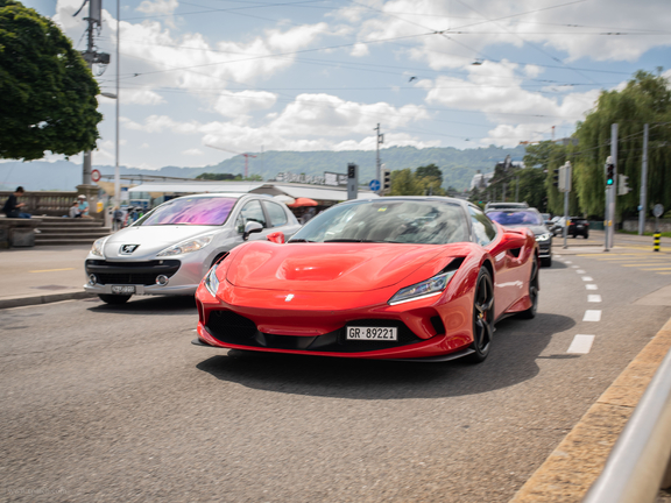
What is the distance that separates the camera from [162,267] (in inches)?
315

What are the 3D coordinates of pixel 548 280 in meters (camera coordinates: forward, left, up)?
(12.75, -4.14, -0.56)

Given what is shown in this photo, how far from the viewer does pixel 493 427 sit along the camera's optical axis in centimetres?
329

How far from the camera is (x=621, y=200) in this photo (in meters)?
49.1

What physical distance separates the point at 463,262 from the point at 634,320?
3.59m

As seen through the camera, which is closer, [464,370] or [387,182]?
[464,370]

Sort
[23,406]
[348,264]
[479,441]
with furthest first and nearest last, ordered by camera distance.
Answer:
[348,264] > [23,406] > [479,441]

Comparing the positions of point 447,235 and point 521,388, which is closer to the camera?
point 521,388

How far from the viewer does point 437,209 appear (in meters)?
5.73

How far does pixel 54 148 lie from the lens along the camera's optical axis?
26.1m

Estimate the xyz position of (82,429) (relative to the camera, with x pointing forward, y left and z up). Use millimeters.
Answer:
(3247, 1253, -878)

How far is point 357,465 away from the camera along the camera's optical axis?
276 cm

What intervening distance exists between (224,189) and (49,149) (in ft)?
146

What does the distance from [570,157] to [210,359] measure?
50504 millimetres

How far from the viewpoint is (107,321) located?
7.13 m

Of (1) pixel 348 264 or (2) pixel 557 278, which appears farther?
(2) pixel 557 278

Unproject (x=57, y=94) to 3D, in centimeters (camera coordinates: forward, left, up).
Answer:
(2539, 1074, 606)

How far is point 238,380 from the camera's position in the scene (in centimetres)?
427

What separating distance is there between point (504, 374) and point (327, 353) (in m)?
1.29

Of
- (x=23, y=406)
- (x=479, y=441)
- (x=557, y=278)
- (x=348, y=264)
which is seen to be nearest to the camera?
(x=479, y=441)

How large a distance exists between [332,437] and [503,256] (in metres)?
3.35

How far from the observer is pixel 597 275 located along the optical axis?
45.5 ft

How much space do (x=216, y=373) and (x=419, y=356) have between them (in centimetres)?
140
